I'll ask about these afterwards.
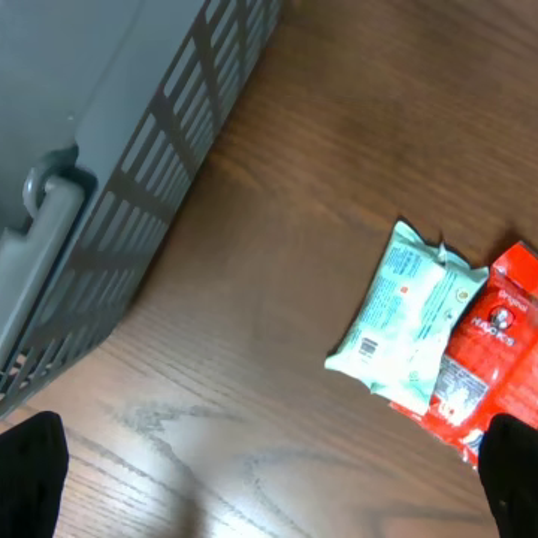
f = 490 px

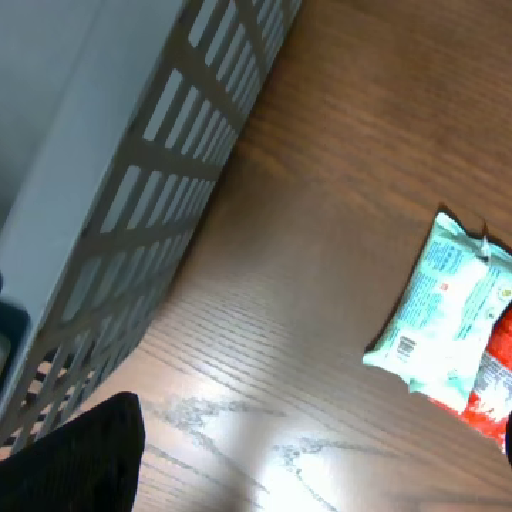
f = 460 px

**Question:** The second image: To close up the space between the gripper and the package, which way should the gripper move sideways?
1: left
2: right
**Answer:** 2

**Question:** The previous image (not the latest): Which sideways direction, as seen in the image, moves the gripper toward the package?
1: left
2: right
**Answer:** 2

